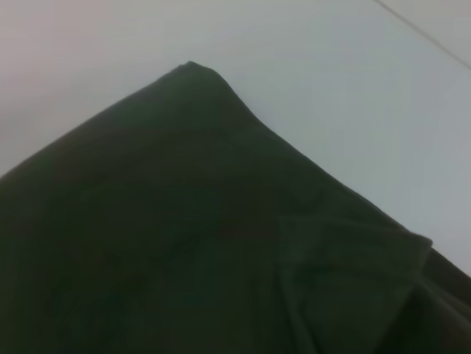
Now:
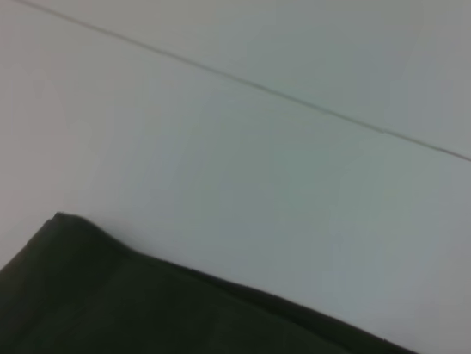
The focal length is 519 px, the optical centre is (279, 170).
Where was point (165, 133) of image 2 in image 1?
[288, 26]
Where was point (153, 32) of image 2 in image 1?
out of view
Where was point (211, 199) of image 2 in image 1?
[320, 99]
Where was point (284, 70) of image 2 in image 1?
[414, 3]
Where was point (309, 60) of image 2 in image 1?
[441, 2]
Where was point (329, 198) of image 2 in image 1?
[431, 134]
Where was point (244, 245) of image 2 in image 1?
[342, 150]
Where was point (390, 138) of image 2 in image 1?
out of view
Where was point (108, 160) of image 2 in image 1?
[230, 33]
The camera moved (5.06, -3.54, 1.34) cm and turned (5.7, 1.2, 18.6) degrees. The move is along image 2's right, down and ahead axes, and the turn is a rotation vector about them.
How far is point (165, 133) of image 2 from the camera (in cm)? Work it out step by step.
In image 1: (288, 26)
Lens distortion: small
With the camera's turn undone = (288, 26) rotated by (-5.7, -1.2, -18.6) degrees = (240, 86)
Parallax in x = 240 − 165 = 75 px
Pixels from centre = 240 − 279 = -39 px
Depth = (focal length × move right − pixels from centre × move ahead) ÷ parallax = (519 × 5.06 − (-39) × 1.34) ÷ 75 = (2626.14 − (-52.26)) ÷ 75 = 2678.4 ÷ 75 = 35.7 cm
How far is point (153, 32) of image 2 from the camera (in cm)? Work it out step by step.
In image 1: out of view, so can't triangulate
Estimated depth ≈ 43.9 cm
